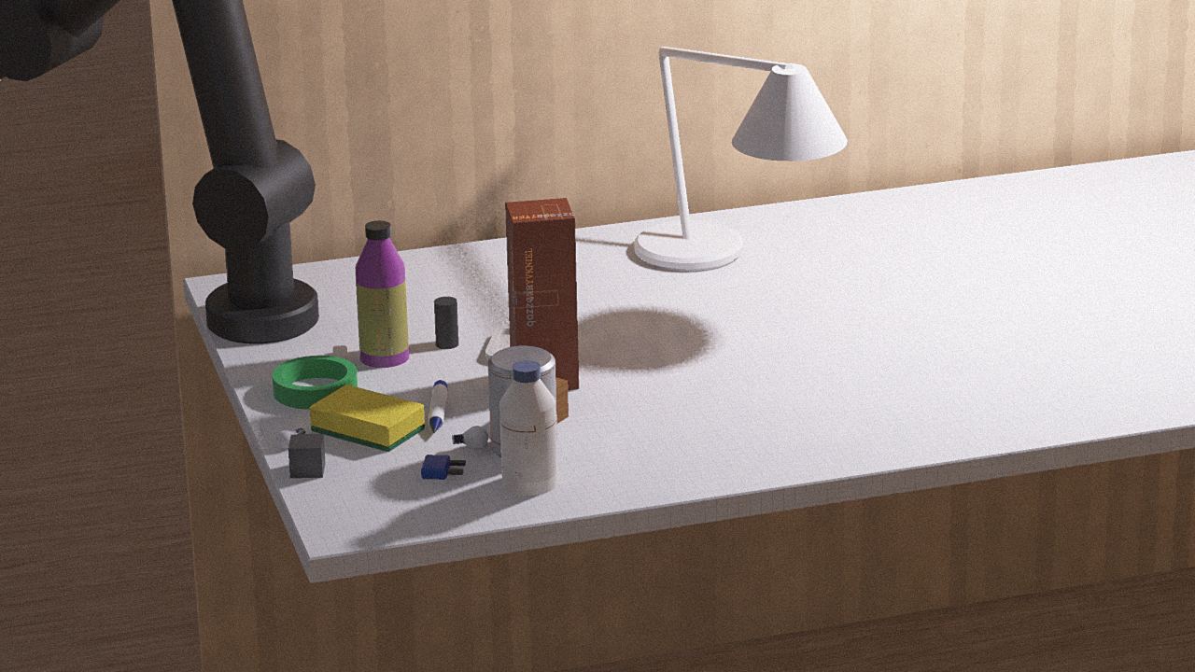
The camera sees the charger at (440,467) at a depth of 3.38 m.
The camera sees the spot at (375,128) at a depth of 3.94 m.
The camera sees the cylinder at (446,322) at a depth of 3.69 m.
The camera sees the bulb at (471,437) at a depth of 3.44 m.
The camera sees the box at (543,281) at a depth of 3.53 m.
